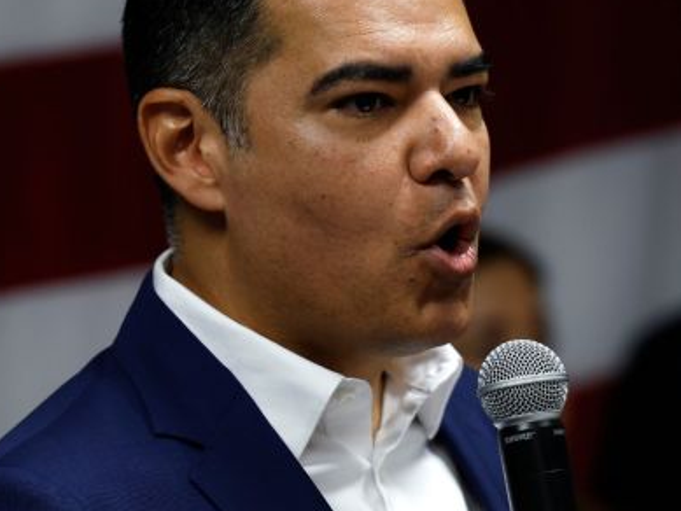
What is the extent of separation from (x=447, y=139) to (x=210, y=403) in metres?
0.28

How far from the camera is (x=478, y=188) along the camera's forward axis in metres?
3.06

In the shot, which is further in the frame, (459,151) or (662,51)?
(662,51)

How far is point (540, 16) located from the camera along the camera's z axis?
6.80 meters

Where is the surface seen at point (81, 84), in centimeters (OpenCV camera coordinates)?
(-39, -25, 588)

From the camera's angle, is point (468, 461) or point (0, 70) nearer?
point (468, 461)

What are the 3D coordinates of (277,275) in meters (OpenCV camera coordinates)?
(-0.05, 0.02, 3.09)

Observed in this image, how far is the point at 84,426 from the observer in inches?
118

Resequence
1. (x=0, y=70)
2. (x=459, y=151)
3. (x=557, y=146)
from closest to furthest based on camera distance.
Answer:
(x=459, y=151) < (x=0, y=70) < (x=557, y=146)

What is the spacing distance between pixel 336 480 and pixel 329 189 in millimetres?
283

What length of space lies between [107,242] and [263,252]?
2.83 meters

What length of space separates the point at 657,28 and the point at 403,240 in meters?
4.08

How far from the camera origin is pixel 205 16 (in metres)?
3.12

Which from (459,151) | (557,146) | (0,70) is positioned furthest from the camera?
(557,146)

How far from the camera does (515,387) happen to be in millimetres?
2851

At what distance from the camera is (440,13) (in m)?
3.07

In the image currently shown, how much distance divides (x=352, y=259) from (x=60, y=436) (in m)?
0.26

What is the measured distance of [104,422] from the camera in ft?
9.92

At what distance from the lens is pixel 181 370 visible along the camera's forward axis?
310 centimetres

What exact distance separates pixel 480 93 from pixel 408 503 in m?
0.35

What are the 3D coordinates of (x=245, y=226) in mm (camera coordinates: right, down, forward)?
(-74, -23, 3107)

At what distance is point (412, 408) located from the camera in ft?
10.9

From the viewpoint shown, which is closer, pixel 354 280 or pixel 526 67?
pixel 354 280
